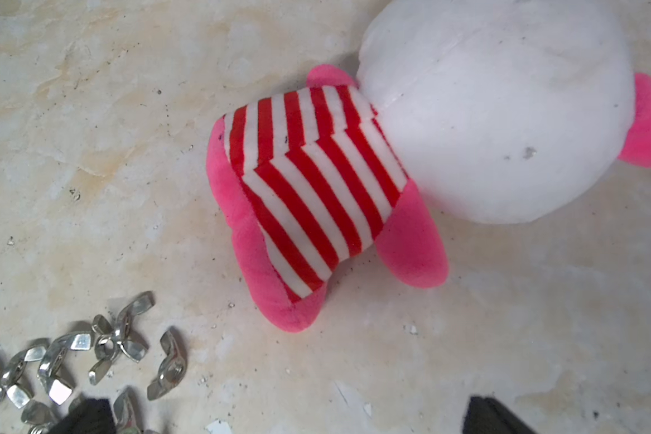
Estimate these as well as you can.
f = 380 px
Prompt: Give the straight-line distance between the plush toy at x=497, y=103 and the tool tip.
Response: about 12.6 centimeters

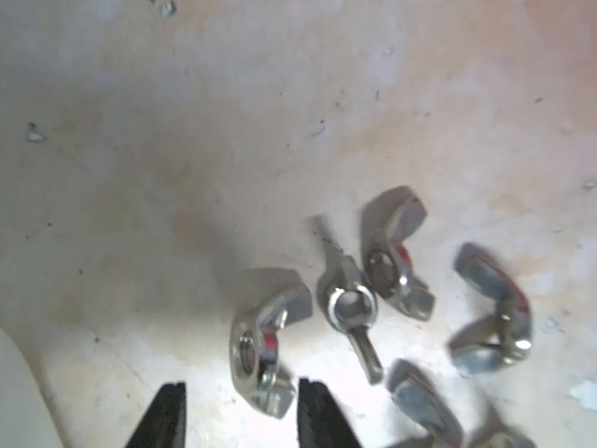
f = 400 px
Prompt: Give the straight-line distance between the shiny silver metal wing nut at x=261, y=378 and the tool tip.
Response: about 2.8 centimeters

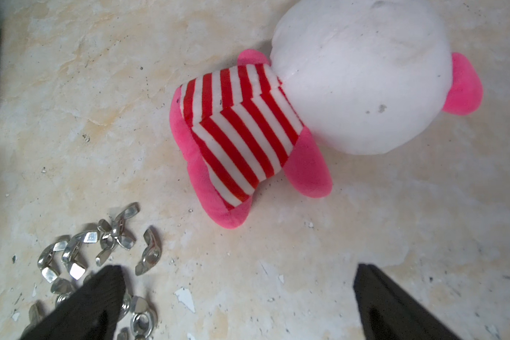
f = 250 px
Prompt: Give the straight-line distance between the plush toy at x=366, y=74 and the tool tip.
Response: about 11.9 centimeters

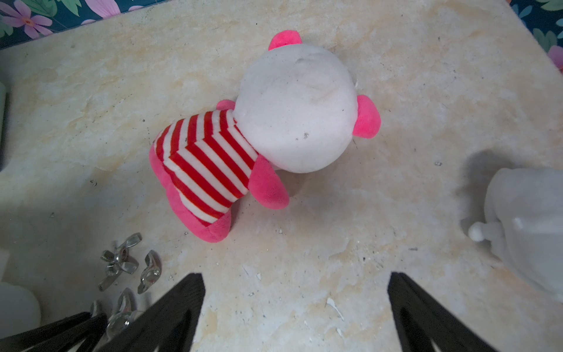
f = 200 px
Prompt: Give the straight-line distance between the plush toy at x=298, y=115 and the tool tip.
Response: about 10.3 centimeters

